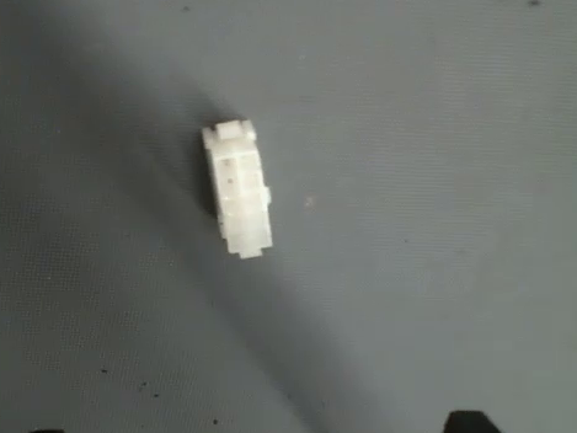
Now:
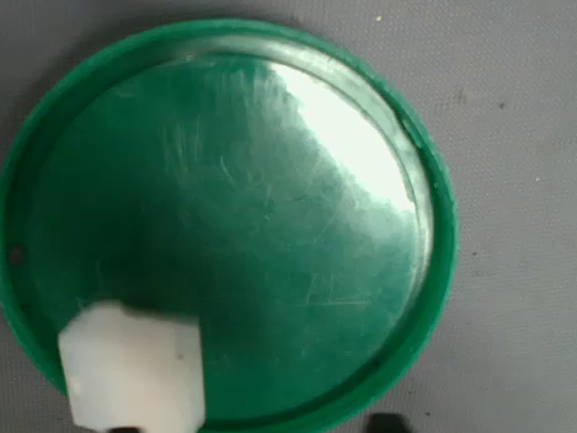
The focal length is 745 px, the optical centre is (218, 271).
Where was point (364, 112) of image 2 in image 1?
out of view
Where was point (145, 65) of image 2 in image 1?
out of view
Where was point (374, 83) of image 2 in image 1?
out of view
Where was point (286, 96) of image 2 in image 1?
out of view
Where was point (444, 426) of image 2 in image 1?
out of view
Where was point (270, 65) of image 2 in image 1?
out of view
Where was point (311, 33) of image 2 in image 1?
out of view
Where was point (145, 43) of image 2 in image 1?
out of view
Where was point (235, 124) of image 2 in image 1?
out of view
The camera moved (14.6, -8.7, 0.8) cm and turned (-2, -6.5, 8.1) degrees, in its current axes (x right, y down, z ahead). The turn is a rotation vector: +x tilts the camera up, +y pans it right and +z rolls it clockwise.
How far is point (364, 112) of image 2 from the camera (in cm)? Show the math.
Match in image 1: out of view, so can't triangulate
Estimated depth ≈ 13.5 cm
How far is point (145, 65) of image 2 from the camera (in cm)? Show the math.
Match in image 1: out of view, so can't triangulate
Estimated depth ≈ 13.0 cm
